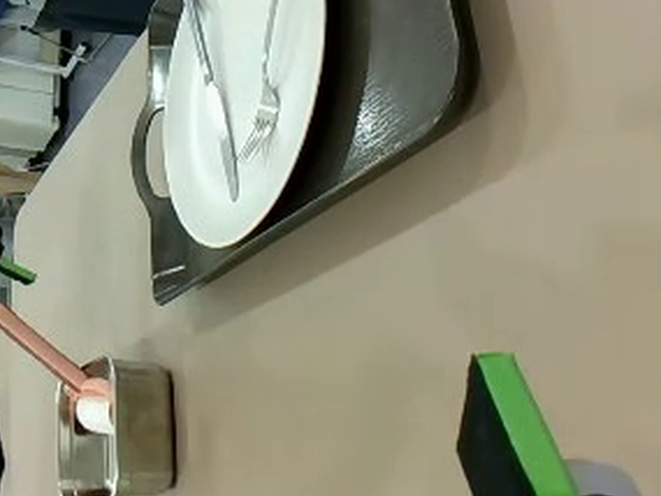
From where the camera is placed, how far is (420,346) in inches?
16.98

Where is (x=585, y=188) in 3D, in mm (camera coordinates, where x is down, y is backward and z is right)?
(-23, -346, 108)

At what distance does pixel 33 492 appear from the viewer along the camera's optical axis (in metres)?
1.073

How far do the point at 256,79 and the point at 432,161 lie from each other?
0.643 ft

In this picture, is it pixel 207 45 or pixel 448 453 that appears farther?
pixel 207 45

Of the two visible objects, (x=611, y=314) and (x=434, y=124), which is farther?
(x=434, y=124)

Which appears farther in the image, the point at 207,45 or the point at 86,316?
the point at 86,316

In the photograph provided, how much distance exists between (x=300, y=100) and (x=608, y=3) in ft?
0.753

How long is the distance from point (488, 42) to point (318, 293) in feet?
0.635

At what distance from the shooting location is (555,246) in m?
0.360

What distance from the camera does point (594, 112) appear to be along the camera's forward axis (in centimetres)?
34.3

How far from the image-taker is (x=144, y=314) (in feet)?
2.531

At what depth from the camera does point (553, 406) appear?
352 mm

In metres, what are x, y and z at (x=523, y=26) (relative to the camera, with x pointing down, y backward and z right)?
(-0.103, -0.384, 0.093)

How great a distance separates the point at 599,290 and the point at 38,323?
3.086 feet

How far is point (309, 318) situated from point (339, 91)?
0.141m

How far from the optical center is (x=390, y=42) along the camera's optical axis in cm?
46.3

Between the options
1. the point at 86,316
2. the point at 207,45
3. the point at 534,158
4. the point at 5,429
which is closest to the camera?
the point at 534,158

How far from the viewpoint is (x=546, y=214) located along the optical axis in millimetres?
365

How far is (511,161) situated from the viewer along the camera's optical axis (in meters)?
0.386

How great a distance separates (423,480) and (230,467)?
217mm

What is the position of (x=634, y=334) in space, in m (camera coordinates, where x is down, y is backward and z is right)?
(0.036, -0.319, 0.121)

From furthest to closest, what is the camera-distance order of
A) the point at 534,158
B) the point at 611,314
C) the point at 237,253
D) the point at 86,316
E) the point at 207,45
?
the point at 86,316
the point at 207,45
the point at 237,253
the point at 534,158
the point at 611,314
